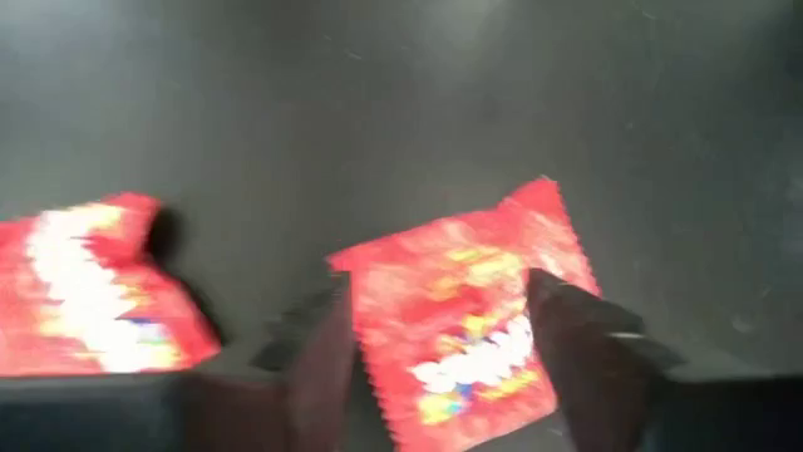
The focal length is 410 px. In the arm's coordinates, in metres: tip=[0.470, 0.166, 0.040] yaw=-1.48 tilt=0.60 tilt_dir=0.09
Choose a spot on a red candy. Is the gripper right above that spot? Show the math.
Red candy: at (464, 308)
Spot straight below the gripper: (432, 298)
Error right in the image ≈ 0.011 m
Error up in the image ≈ -0.004 m
Image right, in the arm's axes = (cos(yaw), sin(yaw)) = (cos(-1.48), sin(-1.48)) = (0.091, -0.996)
Image up, in the arm's axes = (-sin(yaw), cos(yaw)) = (0.996, 0.091)
Move = error right * image right + error up * image up = 0.011 * (0.091, -0.996) + (-0.004) * (0.996, 0.091) = (-0.003, -0.011) m
Target = tip + move = (0.470, 0.166) + (-0.003, -0.011) = (0.467, 0.155) m
Length of the move = sqrt((-0.003)^2 + (-0.011)^2) = 0.011 m
Lined up (within 0.02 m)? 0.011 < 0.02, so yes
